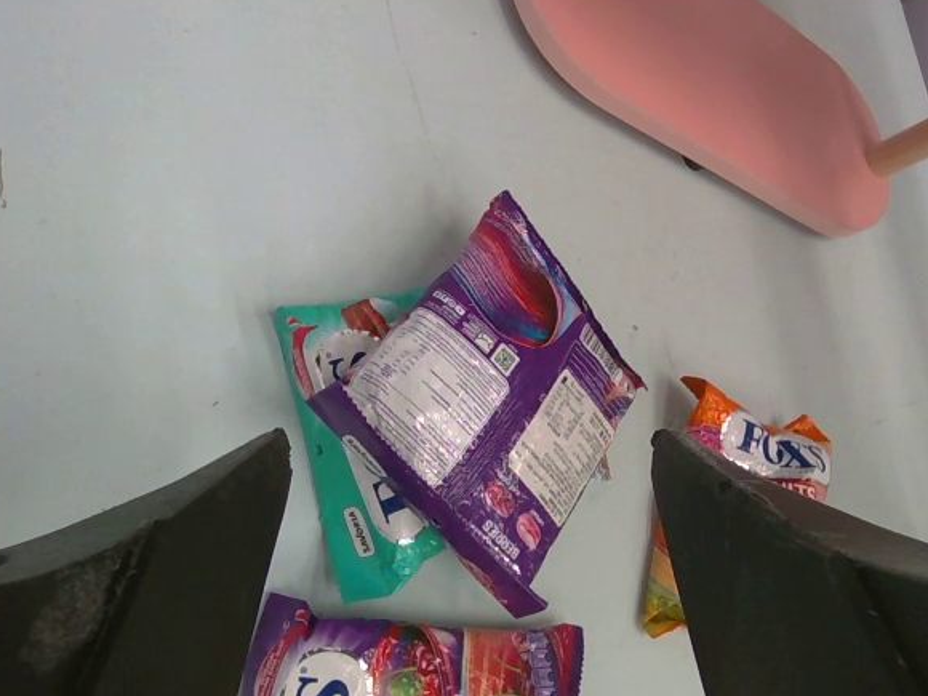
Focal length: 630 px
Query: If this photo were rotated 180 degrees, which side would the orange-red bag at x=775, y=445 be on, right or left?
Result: left
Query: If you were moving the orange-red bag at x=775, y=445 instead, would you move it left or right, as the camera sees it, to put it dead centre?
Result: left
